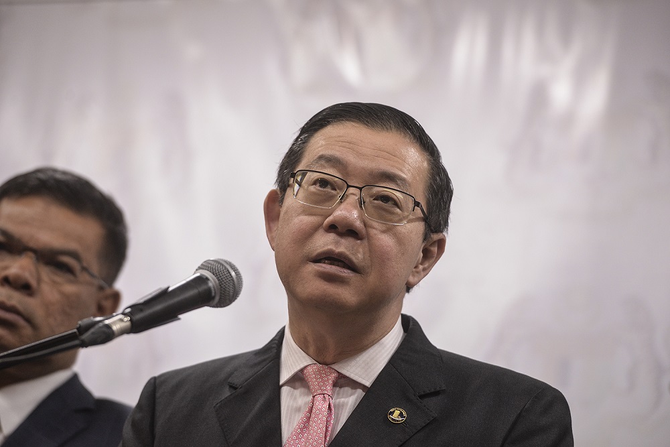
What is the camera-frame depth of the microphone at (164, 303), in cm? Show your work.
Edges: (79, 336), (242, 286)
Real size across the line of sight ≈ 14.7 cm
Apparent size = √((242 − 79)² + (336 − 286)²) = 170 px
Focal length ≈ 2360 px
Depth = focal length × real size ÷ apparent size = 2360 × 14.7 ÷ 170 = 204.1 cm
